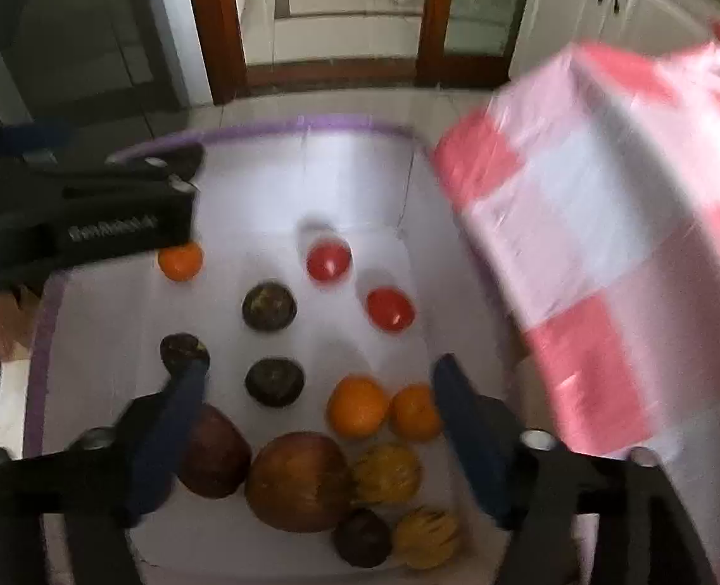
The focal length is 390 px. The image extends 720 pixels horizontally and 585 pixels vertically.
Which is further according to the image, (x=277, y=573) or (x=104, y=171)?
(x=277, y=573)

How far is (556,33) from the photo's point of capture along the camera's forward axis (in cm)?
86.6

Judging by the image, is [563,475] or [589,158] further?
[589,158]

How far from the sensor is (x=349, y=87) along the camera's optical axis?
1.259m

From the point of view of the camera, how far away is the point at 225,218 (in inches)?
12.95

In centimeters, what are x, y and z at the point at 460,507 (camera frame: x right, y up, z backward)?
(7.1, -14.7, -23.4)

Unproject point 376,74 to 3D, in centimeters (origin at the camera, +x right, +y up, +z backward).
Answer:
(7.7, 79.8, -128.4)

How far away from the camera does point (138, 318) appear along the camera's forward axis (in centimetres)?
29.5

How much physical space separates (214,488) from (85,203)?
0.613ft

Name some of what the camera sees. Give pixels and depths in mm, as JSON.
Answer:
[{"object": "large brown fruit", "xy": [299, 478], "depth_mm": 202}, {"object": "pink-and-white checked tablecloth", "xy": [634, 255], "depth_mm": 111}]

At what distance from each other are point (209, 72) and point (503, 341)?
4.321 feet

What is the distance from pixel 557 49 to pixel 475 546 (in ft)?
4.015

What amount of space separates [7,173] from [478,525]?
0.967 feet

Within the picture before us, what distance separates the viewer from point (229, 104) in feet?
3.886

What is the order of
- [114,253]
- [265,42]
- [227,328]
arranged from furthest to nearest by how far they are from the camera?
[265,42] → [227,328] → [114,253]

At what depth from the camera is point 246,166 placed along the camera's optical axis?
0.289 meters

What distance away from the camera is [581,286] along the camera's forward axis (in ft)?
0.409

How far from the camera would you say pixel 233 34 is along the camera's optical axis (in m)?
1.047
